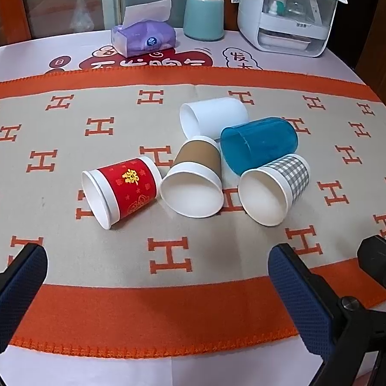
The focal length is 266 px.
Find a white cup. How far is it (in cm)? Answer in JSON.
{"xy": [214, 116], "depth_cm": 35.9}
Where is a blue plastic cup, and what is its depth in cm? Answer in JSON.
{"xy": [259, 142], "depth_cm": 32.1}
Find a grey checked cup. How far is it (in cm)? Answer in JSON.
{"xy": [277, 187], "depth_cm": 27.4}
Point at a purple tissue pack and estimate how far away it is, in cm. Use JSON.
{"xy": [143, 38], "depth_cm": 56.1}
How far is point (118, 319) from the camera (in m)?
0.240
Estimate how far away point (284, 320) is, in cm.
23.0
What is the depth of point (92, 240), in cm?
29.7
